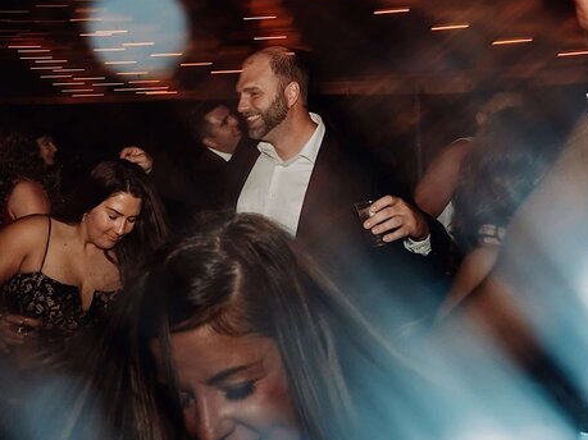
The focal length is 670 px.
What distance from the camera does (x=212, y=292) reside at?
1305mm

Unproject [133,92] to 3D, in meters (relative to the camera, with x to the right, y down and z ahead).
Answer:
(-2.40, -1.92, 10.28)

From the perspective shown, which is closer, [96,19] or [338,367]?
[338,367]

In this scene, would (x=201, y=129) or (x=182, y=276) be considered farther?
(x=201, y=129)

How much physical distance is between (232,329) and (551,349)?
595 mm

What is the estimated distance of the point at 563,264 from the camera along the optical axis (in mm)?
1070

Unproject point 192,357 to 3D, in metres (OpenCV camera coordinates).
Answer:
(-0.19, 0.26, 1.26)

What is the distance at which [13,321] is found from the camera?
284 cm

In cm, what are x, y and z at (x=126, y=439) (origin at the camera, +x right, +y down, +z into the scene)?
(-34, 45, 139)

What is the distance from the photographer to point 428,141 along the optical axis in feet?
24.4

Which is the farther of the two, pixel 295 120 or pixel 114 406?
pixel 295 120

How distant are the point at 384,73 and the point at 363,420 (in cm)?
733

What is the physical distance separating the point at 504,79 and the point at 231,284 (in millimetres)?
6670

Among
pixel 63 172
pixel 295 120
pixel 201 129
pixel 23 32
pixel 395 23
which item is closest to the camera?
pixel 295 120

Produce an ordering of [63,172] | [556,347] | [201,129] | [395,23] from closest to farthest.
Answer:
[556,347] < [201,129] < [63,172] < [395,23]

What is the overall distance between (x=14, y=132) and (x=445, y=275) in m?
2.85

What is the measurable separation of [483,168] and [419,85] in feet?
17.9

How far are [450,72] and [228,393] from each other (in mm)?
7038

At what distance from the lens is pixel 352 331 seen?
53.9 inches

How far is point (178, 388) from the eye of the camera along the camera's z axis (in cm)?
127

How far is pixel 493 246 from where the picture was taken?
2.41m

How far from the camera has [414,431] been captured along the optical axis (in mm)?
1264

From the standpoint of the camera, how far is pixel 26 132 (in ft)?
14.1
